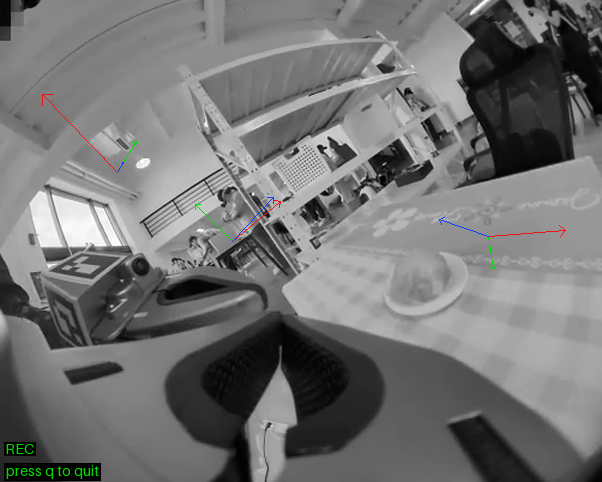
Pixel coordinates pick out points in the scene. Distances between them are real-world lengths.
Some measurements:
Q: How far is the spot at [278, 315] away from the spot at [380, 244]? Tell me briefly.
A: Just about 51.2 cm.
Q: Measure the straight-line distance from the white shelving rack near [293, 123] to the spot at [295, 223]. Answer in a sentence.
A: It's about 71.4 cm.
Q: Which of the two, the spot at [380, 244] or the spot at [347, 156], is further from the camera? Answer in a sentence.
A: The spot at [347, 156] is deeper.
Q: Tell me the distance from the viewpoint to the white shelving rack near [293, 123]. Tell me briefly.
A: About 101.8 cm.
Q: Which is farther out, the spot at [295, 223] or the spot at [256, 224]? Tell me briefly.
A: the spot at [256, 224]
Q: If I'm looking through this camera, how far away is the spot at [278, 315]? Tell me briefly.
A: Approximately 10.1 cm.
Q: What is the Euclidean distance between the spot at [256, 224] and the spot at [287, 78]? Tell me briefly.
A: Looks like 176.5 cm.
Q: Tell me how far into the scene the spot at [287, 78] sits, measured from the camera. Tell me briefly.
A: Estimated at 107.1 cm.
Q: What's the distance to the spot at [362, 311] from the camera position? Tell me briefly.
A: Roughly 35.0 cm.
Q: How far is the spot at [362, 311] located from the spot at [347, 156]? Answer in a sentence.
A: It comes to 89.2 cm.
